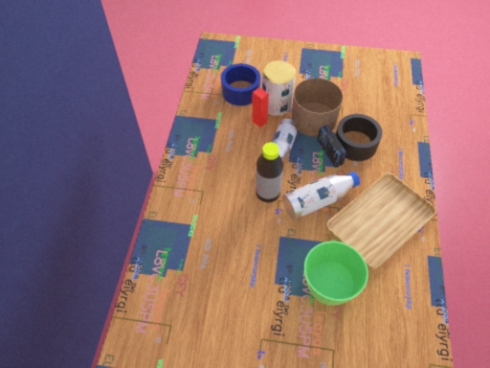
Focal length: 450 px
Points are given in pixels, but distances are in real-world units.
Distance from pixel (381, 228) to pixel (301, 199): 172 millimeters
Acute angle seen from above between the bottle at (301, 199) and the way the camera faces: 65 degrees
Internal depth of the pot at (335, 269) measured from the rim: 55 millimeters
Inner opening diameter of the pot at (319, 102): 106 millimeters
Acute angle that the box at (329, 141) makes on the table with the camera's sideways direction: 68 degrees
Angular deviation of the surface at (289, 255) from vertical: 90 degrees
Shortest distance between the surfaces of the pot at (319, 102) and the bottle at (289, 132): 7 millimeters
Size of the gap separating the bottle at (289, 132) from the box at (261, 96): 35 millimeters
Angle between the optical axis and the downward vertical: 34 degrees
